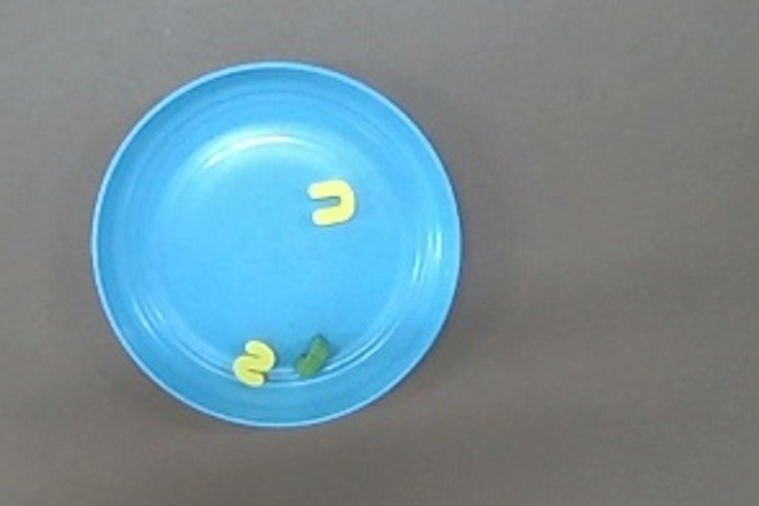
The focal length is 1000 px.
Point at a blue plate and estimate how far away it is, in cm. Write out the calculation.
Location: (215, 259)
Edges: (94, 243), (458, 243)
Apparent size = 458 - 94 = 364 px
Physical size: about 19.6 cm
Distance from the camera = focal length * physical size / apparent size = 1000 * 19.6 / 364 = 53.8 cm
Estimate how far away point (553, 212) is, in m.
0.558
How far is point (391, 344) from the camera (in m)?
0.552
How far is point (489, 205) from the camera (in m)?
0.558
